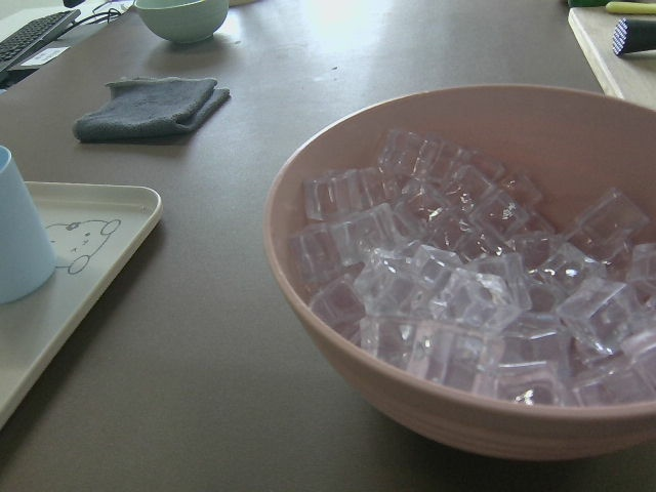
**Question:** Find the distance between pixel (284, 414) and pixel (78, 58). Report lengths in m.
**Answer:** 0.678 m

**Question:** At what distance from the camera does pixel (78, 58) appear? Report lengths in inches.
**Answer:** 27.4 in

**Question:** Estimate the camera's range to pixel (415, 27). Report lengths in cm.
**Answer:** 63.2 cm

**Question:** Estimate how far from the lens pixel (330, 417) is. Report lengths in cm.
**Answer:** 23.3 cm

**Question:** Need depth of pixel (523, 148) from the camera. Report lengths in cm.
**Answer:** 26.8 cm

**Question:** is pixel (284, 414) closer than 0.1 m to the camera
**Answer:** no

